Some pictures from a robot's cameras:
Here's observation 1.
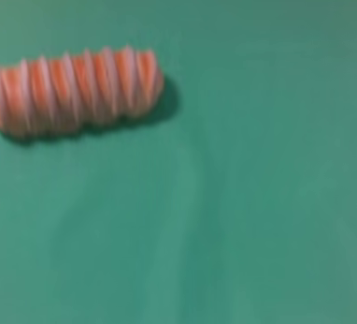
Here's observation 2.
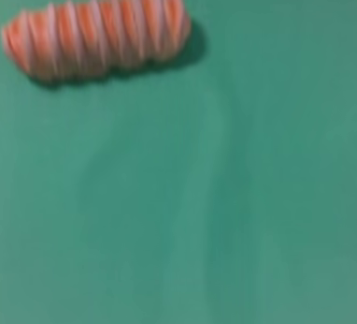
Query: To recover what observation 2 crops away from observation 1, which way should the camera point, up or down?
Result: Up.
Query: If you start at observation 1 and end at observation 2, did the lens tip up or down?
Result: Down.
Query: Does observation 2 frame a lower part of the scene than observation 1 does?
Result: Yes.
